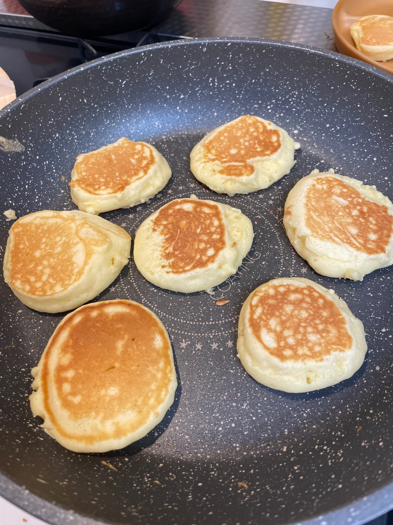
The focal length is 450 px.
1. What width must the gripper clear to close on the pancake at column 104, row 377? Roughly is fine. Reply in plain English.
Best guess: 8 cm.
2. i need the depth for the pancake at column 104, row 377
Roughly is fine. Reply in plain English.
Looks like 22 cm.
